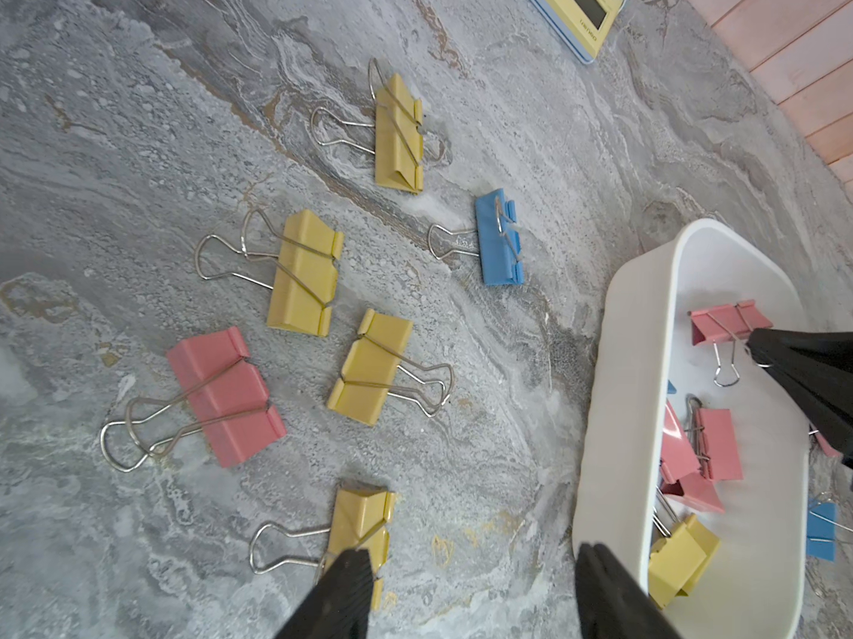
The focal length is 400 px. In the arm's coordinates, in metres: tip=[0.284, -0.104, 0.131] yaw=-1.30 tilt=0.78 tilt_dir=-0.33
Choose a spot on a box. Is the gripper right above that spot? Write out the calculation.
Box: at (611, 401)
Where the gripper would land: (355, 477)
Error right in the picture ≈ 0.147 m
Error up in the picture ≈ 0.033 m
Picture right, in the arm's axes = (cos(yaw), sin(yaw)) = (cos(-1.30), sin(-1.30)) = (0.267, -0.964)
Picture up, in the arm's axes = (-sin(yaw), cos(yaw)) = (0.964, 0.267)
Move = error right * picture right + error up * picture up = 0.147 * (0.267, -0.964) + 0.033 * (0.964, 0.267) = (0.071, -0.133) m
Target = tip + move = (0.284, -0.104) + (0.071, -0.133) = (0.355, -0.237) m
Distance to move = sqrt(0.071^2 + (-0.133)^2) = 0.151 m
Lined up (within 0.02 m)? 0.151 >= 0.02, so no
